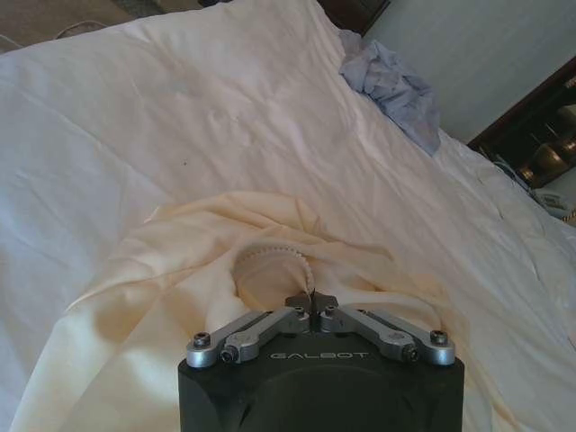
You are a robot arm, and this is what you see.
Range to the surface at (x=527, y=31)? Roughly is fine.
295 centimeters
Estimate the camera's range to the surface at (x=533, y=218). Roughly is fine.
121 centimeters
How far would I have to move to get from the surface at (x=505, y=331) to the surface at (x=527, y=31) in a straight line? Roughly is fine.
336 centimeters
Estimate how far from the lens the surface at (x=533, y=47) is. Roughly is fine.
301 centimeters
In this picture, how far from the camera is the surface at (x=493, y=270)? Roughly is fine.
75 centimeters
